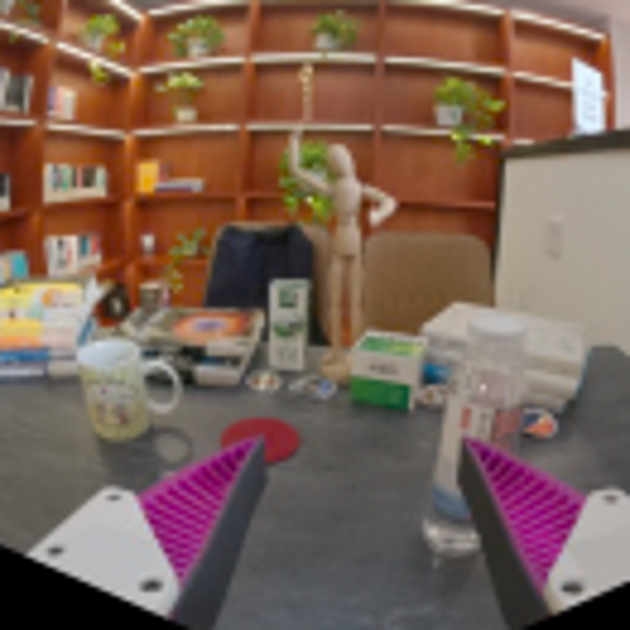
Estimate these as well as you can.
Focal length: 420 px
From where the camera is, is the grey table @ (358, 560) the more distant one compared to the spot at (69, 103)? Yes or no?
No
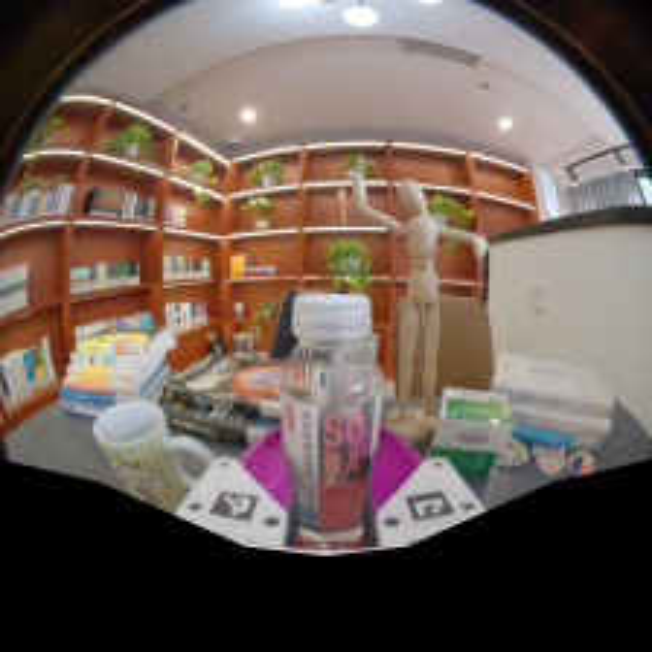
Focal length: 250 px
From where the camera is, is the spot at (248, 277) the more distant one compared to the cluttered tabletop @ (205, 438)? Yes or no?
Yes
